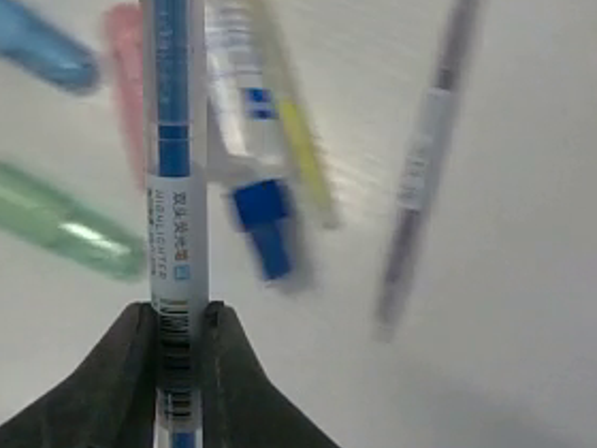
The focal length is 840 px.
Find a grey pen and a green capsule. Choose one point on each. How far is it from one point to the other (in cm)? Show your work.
Grey pen: at (429, 148), depth ≈ 32.7 cm
Green capsule: at (15, 201), depth ≈ 36.5 cm
Difference across the image ≈ 17.2 cm
Depth difference = 36.5 - 32.7 = 3.8 cm
Total distance = √(difference across the image² + depth difference²) = √(17.2² + 3.8²) = 17.6 cm
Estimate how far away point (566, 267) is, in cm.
31.2
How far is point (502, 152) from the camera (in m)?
0.321
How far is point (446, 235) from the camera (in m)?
0.324
